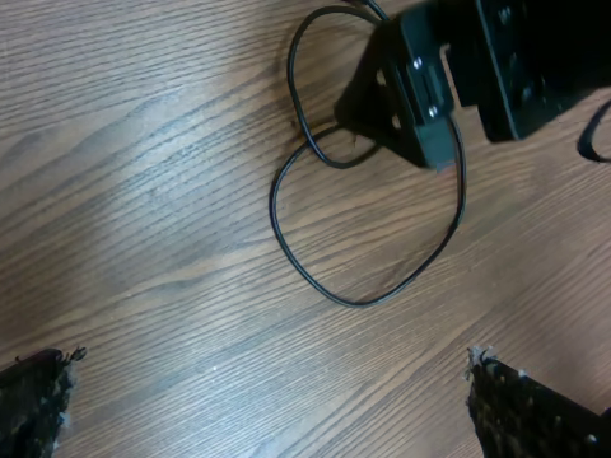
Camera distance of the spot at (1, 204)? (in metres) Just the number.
0.248
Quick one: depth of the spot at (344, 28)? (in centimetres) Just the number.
33.4
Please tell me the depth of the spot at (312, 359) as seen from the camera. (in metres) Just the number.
0.350
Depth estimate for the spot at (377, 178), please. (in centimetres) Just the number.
36.0
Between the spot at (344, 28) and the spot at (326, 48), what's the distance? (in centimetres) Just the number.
2.4
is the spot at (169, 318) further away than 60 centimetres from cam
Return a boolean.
False
